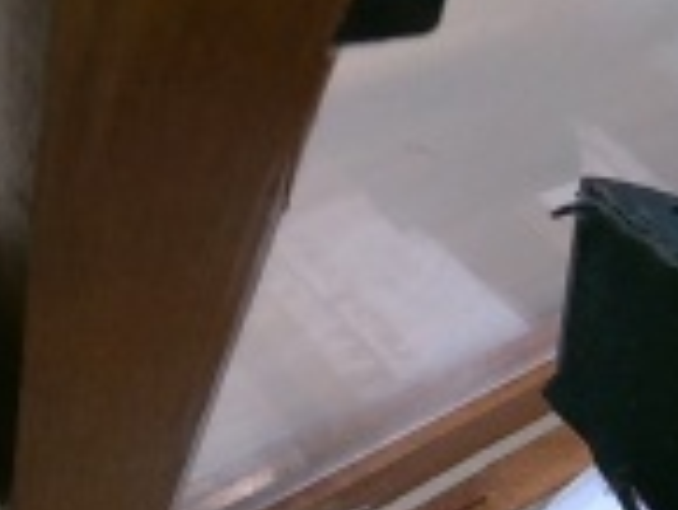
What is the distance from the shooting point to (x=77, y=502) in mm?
80

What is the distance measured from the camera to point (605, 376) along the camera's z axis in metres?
0.089

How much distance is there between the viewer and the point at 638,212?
90mm

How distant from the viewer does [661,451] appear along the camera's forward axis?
0.271ft
